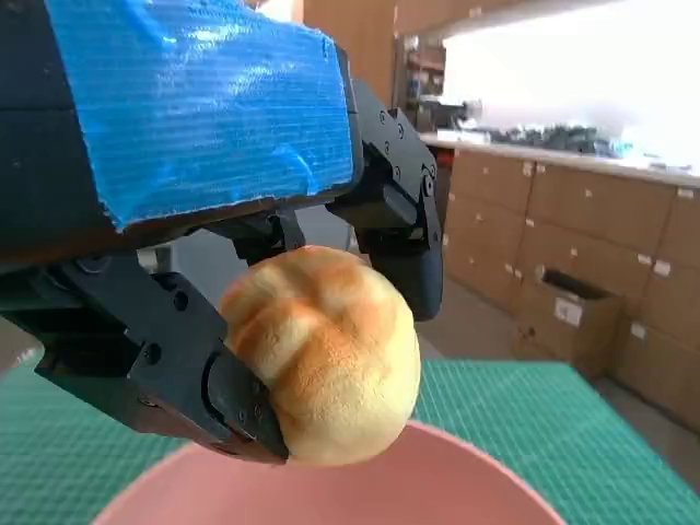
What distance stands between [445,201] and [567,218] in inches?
35.21

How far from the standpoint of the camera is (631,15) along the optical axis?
1917 mm

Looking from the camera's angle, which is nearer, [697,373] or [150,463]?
[150,463]

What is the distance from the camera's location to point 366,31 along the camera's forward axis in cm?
363.6

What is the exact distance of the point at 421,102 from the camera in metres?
3.242

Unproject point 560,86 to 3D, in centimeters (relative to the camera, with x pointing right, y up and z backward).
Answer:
(114.6, 96.4, -229.9)

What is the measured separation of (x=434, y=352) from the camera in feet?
5.734

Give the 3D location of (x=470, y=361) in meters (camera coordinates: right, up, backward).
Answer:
(0.138, -0.108, -0.482)

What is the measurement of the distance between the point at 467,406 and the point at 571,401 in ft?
0.366

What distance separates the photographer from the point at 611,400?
5.062 ft

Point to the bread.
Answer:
(325, 368)

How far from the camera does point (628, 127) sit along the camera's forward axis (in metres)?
1.980

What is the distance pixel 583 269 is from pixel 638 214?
0.996 feet

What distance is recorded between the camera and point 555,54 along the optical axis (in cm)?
230.5

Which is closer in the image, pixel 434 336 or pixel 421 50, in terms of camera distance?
pixel 434 336

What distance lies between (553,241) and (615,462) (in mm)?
1737

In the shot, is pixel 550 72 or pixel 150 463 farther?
pixel 550 72

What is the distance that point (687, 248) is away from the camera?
1.421m
